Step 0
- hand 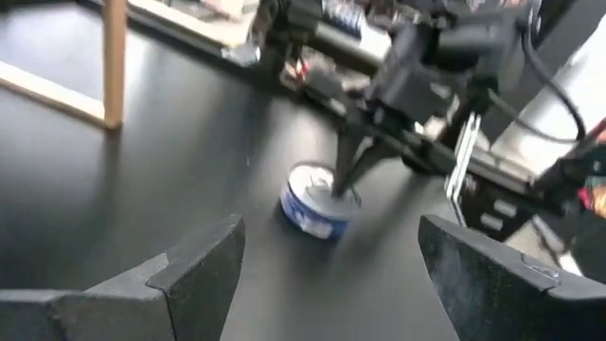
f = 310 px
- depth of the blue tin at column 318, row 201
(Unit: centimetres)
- That's 30.9cm.
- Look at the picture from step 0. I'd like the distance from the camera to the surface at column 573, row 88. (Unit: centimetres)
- I'd say 323.1cm.
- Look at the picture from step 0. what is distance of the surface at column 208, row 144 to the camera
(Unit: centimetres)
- It's about 36.7cm away.
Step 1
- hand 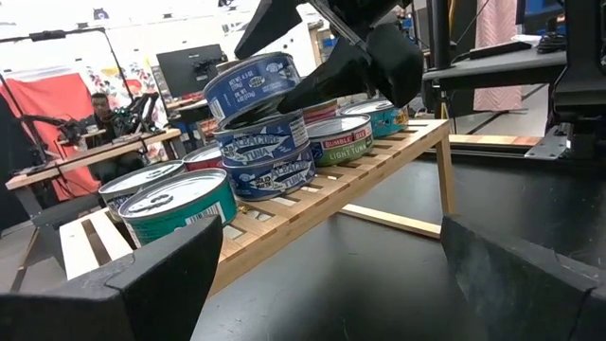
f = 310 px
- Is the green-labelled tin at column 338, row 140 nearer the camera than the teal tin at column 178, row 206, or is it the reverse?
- It looks like the teal tin is nearer.
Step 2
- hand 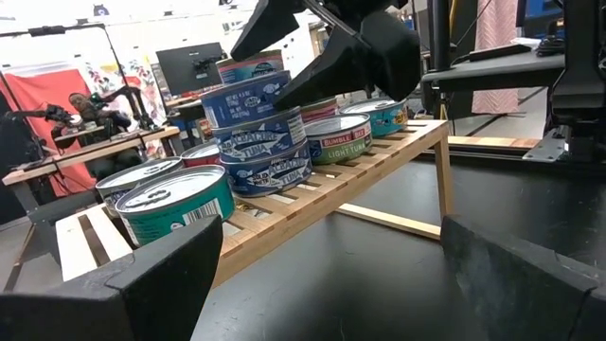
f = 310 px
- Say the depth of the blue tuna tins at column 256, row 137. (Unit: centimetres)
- Maybe 25.1cm.
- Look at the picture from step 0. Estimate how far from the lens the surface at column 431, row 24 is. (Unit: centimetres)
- Estimated at 31.1cm.
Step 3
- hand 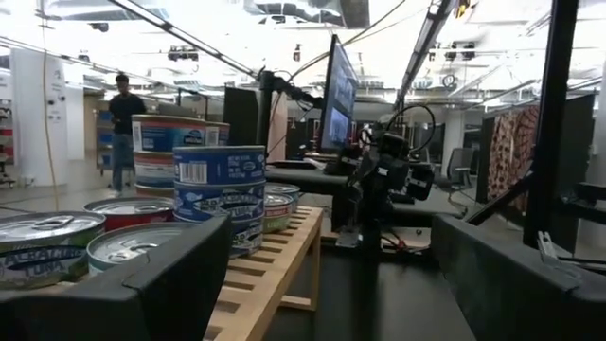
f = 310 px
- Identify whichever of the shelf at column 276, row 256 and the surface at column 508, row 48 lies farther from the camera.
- That's the surface at column 508, row 48.
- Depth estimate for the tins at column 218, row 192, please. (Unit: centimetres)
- I'd estimate 25.5cm.
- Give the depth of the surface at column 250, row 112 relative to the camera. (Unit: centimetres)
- Somewhere near 372.7cm.
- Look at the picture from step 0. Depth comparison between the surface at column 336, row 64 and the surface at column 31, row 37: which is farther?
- The more distant is the surface at column 336, row 64.
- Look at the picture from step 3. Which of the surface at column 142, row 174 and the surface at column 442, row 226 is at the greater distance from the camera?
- The surface at column 142, row 174, by depth.
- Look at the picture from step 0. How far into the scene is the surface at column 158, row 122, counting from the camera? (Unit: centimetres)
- It's roughly 36.5cm from the lens.
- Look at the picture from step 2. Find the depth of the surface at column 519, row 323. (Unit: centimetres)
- Roughly 7.3cm from the viewpoint.
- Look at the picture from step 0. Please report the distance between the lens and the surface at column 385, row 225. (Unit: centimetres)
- Looks like 37.3cm.
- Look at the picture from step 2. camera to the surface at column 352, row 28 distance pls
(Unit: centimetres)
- Looks like 23.3cm.
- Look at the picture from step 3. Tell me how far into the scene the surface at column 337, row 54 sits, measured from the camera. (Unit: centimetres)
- It's roughly 115.1cm from the lens.
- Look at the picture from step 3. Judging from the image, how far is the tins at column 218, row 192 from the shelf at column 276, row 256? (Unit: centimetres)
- approx 7.9cm
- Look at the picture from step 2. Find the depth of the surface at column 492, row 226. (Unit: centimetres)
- 43.1cm from the camera.
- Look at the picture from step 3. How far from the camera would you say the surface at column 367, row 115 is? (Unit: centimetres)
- 512.6cm from the camera.
